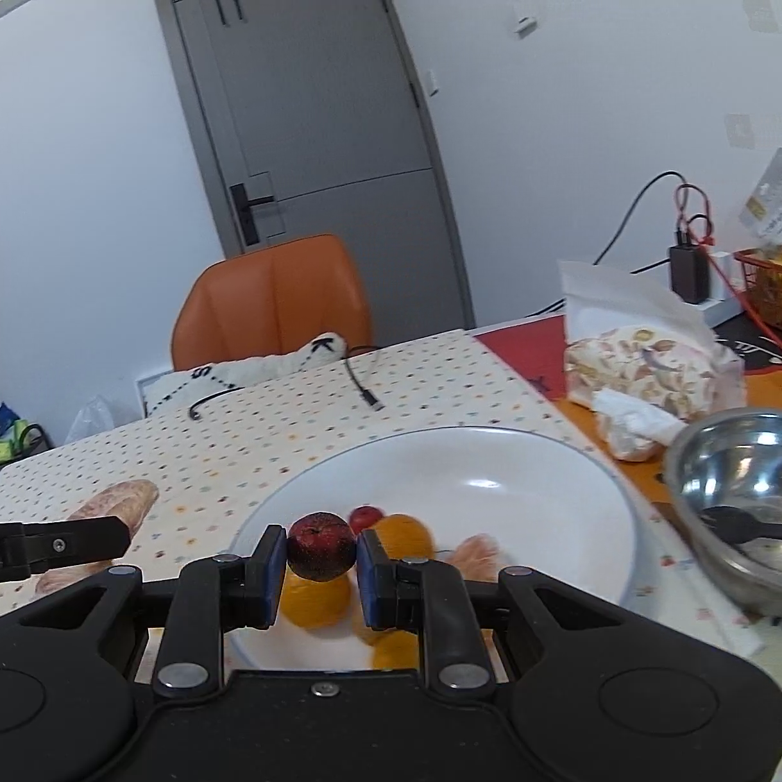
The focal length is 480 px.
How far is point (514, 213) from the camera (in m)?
1.223
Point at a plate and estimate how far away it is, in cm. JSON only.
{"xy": [536, 488], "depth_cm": 25.0}
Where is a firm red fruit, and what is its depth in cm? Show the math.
Pixel: (321, 546)
Endpoints: (321, 512), (321, 582)
Apparent span = 582 − 512 = 70 px
True span ≈ 2.0 cm
Distance from the camera = focal length × true span / apparent span = 480 × 2.0 / 70 = 13.7 cm
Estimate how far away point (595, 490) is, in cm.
21.4
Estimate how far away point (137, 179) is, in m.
1.523
